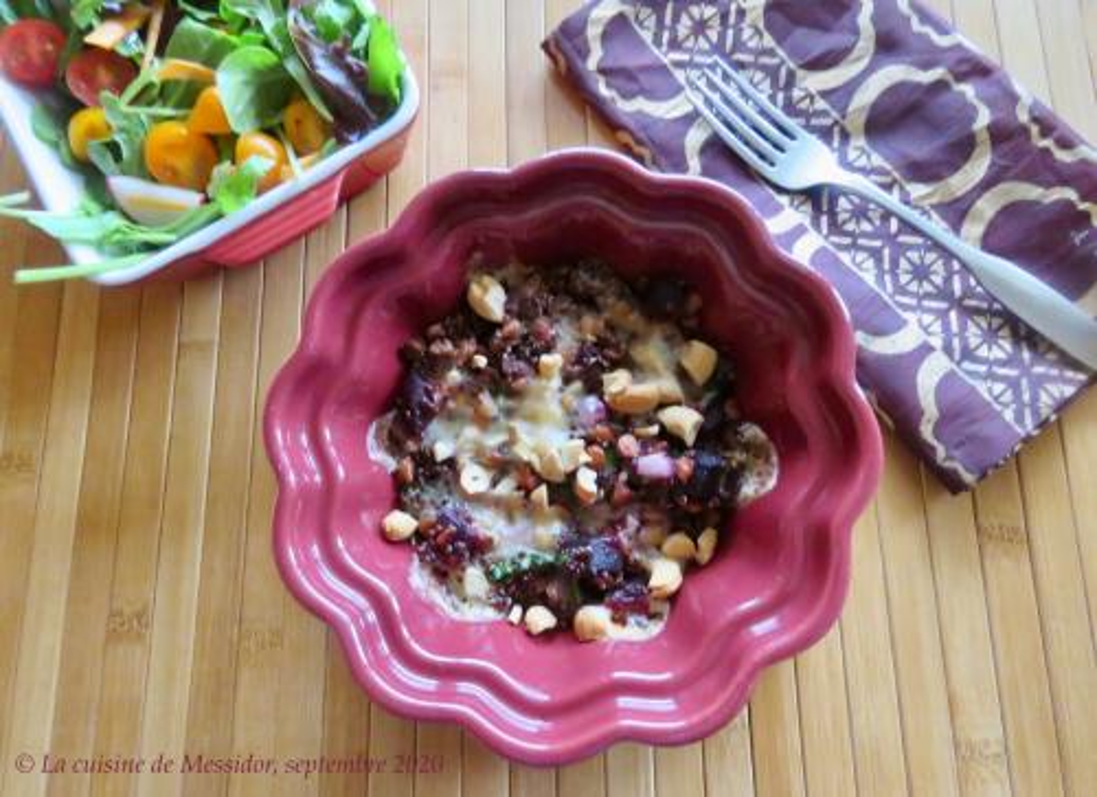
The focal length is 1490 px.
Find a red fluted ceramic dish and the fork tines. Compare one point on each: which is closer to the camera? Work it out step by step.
Red fluted ceramic dish: at (714, 600), depth ≈ 43.1 cm
Fork tines: at (742, 115), depth ≈ 49.6 cm
Compare the depths: 43.1 < 49.6
Closer to the camera: red fluted ceramic dish
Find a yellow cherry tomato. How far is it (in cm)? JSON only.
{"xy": [178, 154], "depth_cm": 46.9}
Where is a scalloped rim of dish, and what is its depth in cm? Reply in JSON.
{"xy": [483, 686], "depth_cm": 41.8}
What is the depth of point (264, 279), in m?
0.49
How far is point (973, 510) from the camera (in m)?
0.48
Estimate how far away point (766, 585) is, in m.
0.42
